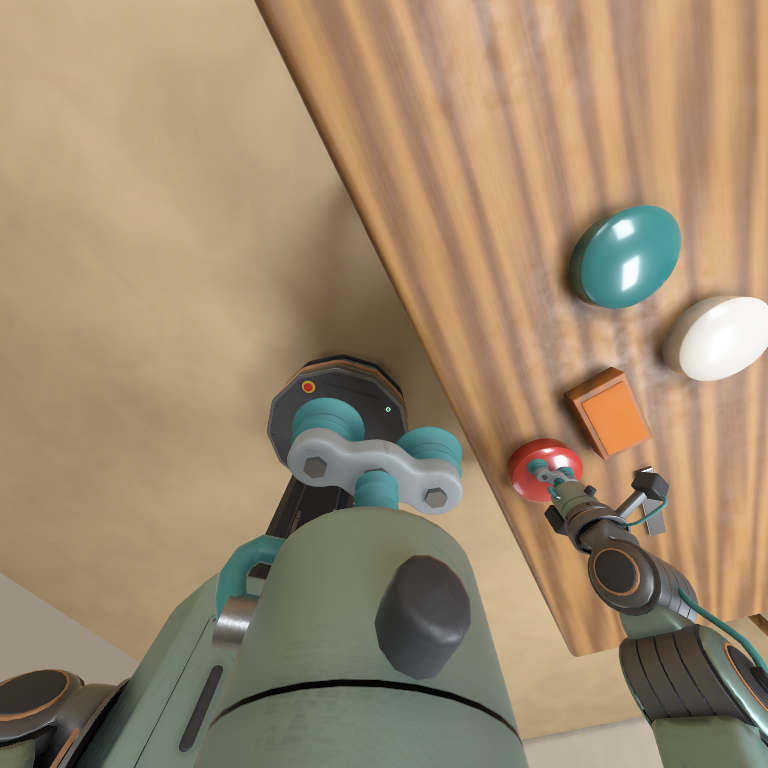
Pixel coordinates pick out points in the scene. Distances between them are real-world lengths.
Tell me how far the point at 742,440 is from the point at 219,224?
60.38 inches

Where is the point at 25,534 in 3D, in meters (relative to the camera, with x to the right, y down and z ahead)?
(-2.177, 0.914, 1.700)

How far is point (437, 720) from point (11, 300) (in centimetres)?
197.0

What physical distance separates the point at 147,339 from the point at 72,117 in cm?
75.5

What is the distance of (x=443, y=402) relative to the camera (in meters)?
1.330

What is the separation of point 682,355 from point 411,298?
1.290ft

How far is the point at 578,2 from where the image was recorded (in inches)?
11.31

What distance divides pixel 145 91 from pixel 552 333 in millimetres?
1437

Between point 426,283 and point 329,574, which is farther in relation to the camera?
point 426,283

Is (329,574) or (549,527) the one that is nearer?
(329,574)

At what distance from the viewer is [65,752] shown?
10.93 inches

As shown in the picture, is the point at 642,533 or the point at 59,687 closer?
the point at 59,687

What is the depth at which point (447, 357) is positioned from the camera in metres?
0.434

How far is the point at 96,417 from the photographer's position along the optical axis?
1.381m

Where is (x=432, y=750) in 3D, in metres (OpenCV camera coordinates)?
(0.006, 0.042, 0.032)

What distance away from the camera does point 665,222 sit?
32.8cm

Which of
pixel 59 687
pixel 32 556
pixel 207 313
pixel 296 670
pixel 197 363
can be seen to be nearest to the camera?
pixel 296 670

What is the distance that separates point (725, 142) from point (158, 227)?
1485 mm

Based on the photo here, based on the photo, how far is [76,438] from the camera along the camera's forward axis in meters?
1.430

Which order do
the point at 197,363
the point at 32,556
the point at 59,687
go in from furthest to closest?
the point at 32,556 > the point at 197,363 > the point at 59,687

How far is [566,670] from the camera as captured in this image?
222.5 cm

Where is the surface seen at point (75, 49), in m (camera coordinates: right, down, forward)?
(-0.963, -1.044, 0.874)

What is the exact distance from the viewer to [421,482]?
4.25 inches
